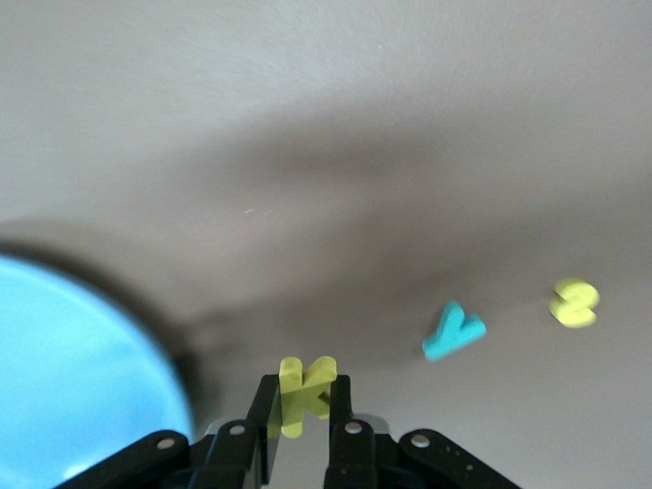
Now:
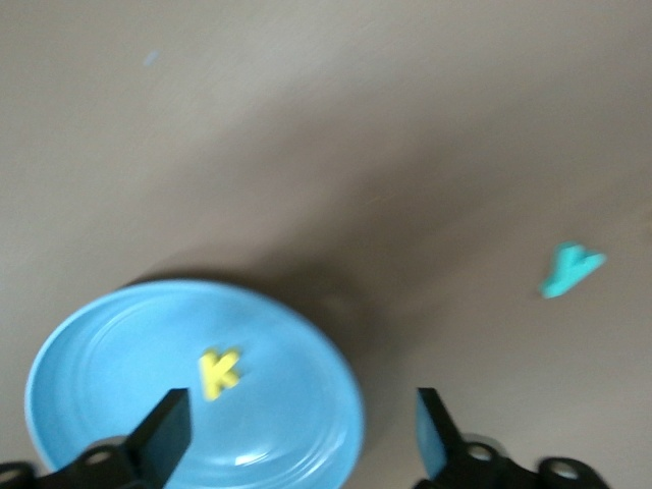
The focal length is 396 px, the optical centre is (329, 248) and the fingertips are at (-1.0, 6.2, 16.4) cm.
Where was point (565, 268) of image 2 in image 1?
[449, 330]
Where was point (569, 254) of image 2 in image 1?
[457, 315]
